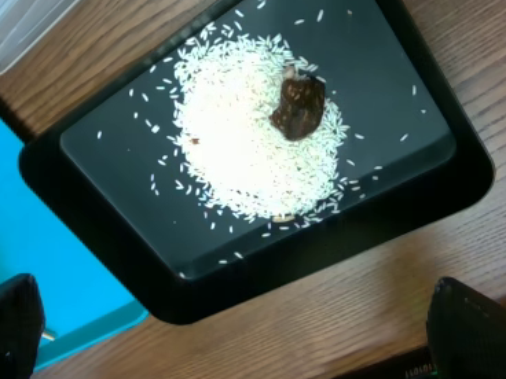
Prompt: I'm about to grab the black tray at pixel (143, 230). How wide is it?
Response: 7.7 inches.

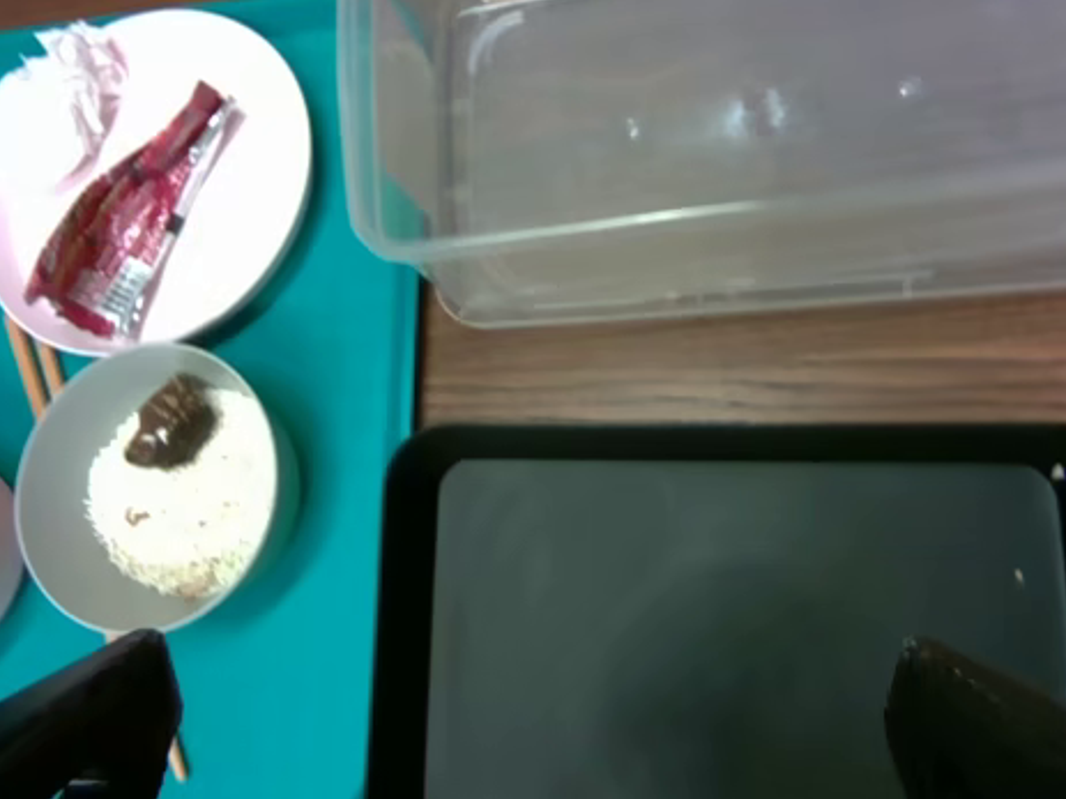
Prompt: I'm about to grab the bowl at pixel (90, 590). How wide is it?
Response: 4.6 inches.

